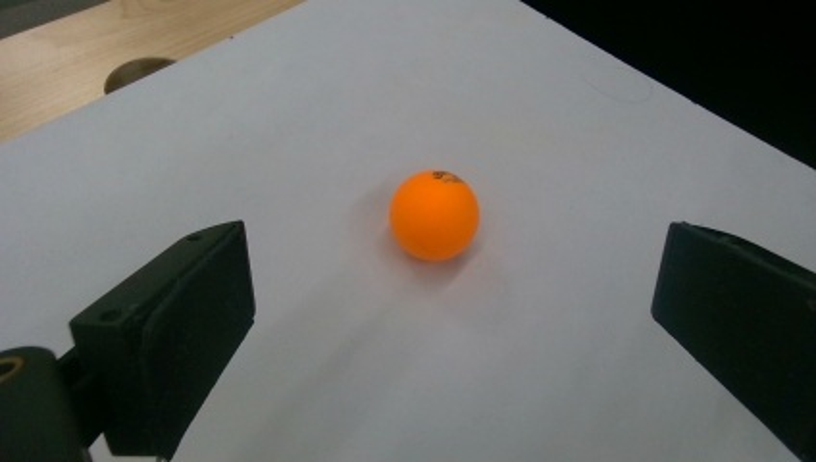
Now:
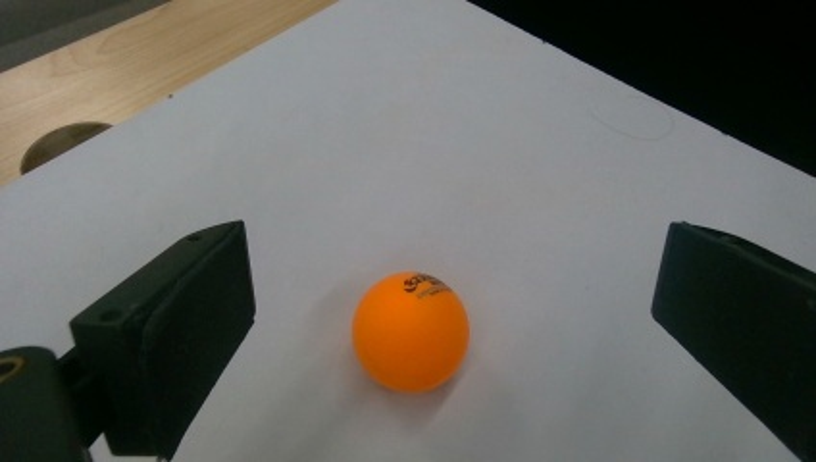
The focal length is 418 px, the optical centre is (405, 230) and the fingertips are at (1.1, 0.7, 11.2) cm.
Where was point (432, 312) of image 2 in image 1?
[452, 195]
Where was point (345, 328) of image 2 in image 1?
[382, 215]
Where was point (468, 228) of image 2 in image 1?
[477, 155]
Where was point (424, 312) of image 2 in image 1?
[447, 194]
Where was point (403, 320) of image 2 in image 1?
[431, 200]
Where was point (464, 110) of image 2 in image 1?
[474, 68]
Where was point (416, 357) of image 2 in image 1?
[440, 227]
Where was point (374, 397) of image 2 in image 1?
[404, 270]
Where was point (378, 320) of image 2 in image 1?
[412, 199]
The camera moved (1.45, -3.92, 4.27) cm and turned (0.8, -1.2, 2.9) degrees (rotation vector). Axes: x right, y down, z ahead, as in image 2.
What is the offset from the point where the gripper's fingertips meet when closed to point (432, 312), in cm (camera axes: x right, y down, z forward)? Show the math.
Match in image 1: (452, 195)
Lens distortion: small
With the camera's turn undone = (452, 195) rotated by (-0.8, 1.2, -2.9) degrees = (459, 198)
Disparity in y = 198 − 312 = -114 px
Pixels from centre = 198 − 230 = -32 px
Depth = (focal length × move down − pixels from centre × move ahead) ÷ disparity = (418 × (-3.92) − (-32) × 4.27) ÷ (-114) = (-1638.56 − (-136.64)) ÷ (-114) = -1501.92 ÷ (-114) = 13.2 cm
Right of the camera = (x − centre x) × depth ÷ focal length = (432 − 405) × 13.2 ÷ 418 = 0.9 cm
Down from the camera = (y − centre y) × depth ÷ focal length = (312 − 230) × 13.2 ÷ 418 = 2.6 cm
Offset = (right, down, depth) − fingertips = (0.9, 2.6, 13.2) − (1.1, 0.7, 11.2) = (-0.2, 1.9, 2.0) cm
Would the fingertips close on that exact spot? no
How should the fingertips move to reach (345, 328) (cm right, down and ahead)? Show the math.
Match in image 1: (382, 215)
Lens distortion: small
With the camera's turn undone = (382, 215) rotated by (-0.8, 1.2, -2.9) degrees = (390, 222)
Disparity in y = 222 − 328 = -106 px
Pixels from centre = 222 − 230 = -8 px
Depth = (focal length × move down − pixels from centre × move ahead) ÷ disparity = (418 × (-3.92) − (-8) × 4.27) ÷ (-106) = (-1638.56 − (-34.16)) ÷ (-106) = -1604.4 ÷ (-106) = 15.1 cm
Right of the camera = (x − centre x) × depth ÷ focal length = (345 − 405) × 15.1 ÷ 418 = -2.2 cm
Down from the camera = (y − centre y) × depth ÷ focal length = (328 − 230) × 15.1 ÷ 418 = 3.5 cm
Offset = (right, down, depth) − fingertips = (-2.2, 3.5, 15.1) − (1.1, 0.7, 11.2) = (-3.3, 2.8, 3.9) cm
Would the fingertips close on that exact spot? no
